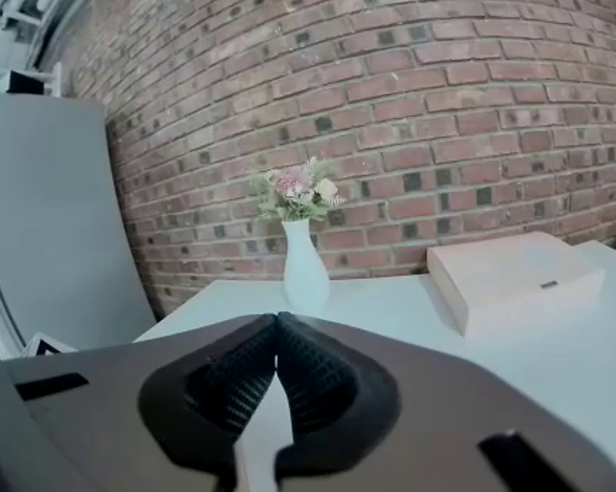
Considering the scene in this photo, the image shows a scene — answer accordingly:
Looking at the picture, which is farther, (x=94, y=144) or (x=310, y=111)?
(x=94, y=144)

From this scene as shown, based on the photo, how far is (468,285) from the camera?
35.7 cm

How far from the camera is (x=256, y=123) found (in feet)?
1.678

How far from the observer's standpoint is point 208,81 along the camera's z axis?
48.6 cm

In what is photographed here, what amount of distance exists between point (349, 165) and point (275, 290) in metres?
0.395

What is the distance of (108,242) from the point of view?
63.0cm

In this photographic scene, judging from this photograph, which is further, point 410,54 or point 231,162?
point 231,162

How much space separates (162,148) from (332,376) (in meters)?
0.830

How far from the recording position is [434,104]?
417 mm

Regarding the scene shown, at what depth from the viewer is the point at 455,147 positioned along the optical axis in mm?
444

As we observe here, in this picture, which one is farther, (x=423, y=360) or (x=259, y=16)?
(x=259, y=16)

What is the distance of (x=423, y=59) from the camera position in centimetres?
37.9

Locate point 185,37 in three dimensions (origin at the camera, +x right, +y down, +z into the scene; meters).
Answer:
(-0.389, -0.686, 0.435)

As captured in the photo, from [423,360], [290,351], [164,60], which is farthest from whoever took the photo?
[164,60]

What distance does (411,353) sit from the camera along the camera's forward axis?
77mm

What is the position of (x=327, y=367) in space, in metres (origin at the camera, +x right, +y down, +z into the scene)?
(0.008, 0.046, 0.078)

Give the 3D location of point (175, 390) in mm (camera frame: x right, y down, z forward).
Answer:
(-34, 42, 49)

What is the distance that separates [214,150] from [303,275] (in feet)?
1.486

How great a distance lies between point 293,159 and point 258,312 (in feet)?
1.313

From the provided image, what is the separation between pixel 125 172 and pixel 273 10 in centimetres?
84.0

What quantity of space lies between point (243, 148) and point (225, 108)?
0.453 ft

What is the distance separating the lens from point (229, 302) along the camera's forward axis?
1.913ft

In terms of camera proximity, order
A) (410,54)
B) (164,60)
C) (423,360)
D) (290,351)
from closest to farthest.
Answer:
(423,360) < (290,351) < (410,54) < (164,60)
